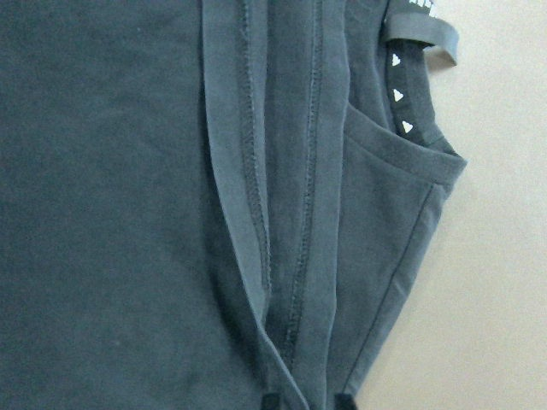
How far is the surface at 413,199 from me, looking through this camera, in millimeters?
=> 210
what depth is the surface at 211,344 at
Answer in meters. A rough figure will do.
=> 0.18
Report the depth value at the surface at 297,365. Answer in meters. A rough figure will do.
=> 0.18
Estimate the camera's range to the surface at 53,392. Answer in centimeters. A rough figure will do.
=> 16
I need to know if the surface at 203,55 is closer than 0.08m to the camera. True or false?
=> false
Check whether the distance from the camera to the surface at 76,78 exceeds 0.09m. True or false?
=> true
